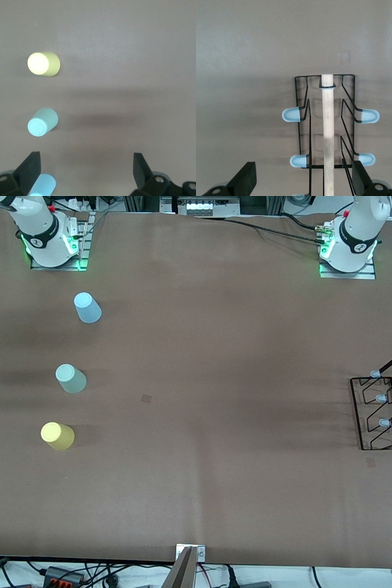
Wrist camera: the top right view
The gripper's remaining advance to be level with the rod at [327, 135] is 4.1cm.
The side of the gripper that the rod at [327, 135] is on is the right.
